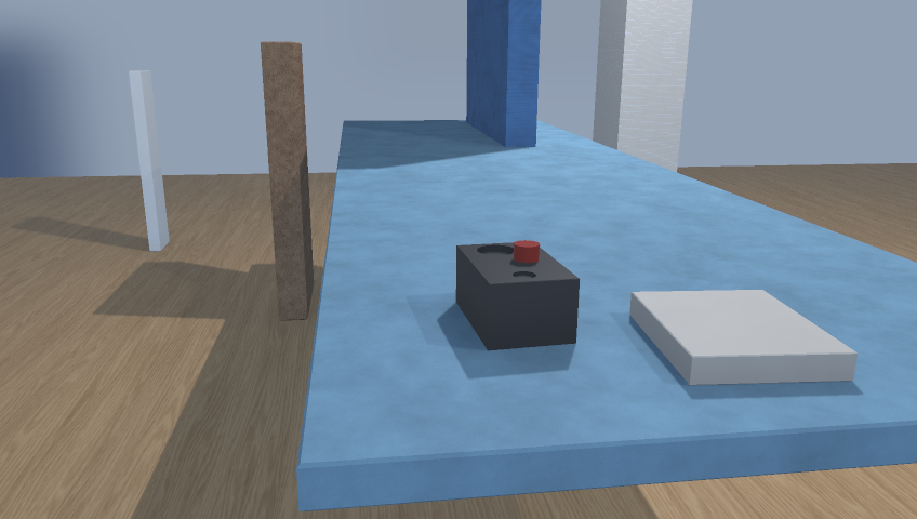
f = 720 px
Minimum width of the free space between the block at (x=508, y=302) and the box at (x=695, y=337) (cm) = 5.9
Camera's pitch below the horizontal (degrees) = 16
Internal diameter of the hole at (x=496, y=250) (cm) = 3.3
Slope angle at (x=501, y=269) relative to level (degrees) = 0
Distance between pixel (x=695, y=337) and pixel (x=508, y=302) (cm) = 13.3
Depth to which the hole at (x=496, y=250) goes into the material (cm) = 0.6
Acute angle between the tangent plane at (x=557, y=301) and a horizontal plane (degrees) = 90
